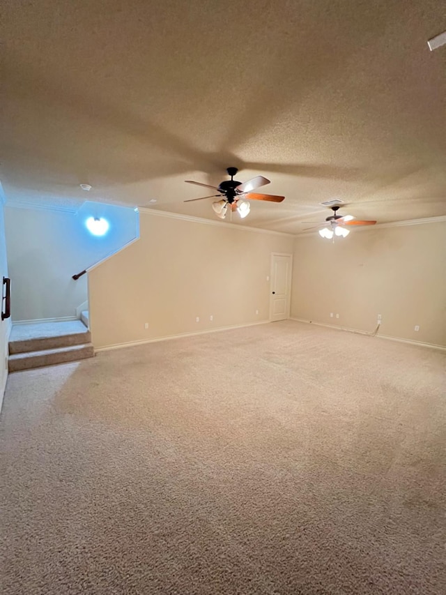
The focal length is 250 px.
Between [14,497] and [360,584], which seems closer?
[360,584]

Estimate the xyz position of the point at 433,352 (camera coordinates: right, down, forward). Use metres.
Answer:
(4.19, 1.10, 5.02)

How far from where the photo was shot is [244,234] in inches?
264

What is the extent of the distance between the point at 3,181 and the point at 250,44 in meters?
3.94

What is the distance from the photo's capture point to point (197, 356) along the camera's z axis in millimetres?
4520

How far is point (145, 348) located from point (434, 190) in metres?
5.34

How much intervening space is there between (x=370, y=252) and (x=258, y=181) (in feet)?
16.2

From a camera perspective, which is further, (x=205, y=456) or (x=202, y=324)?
(x=202, y=324)

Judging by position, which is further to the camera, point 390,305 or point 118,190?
point 390,305

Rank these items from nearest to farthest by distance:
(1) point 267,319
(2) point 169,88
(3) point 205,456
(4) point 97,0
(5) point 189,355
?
1. (4) point 97,0
2. (2) point 169,88
3. (3) point 205,456
4. (5) point 189,355
5. (1) point 267,319

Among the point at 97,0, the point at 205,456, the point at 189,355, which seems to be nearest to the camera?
the point at 97,0

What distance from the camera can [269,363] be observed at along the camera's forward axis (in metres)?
4.23

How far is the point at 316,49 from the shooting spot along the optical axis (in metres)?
1.34

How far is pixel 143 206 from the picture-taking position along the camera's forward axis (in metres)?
4.88

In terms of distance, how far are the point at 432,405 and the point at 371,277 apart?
3.83 meters

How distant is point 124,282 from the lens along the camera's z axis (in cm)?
491

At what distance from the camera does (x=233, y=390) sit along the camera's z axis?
10.8 feet

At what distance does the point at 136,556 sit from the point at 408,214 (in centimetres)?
632

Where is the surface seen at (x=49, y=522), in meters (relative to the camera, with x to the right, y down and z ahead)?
(-1.07, 1.39, 1.55)

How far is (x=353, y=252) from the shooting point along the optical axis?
6.52m

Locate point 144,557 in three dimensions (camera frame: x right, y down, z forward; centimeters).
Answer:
(-43, 141, 137)

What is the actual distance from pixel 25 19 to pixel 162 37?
0.64 m

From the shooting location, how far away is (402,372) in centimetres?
400
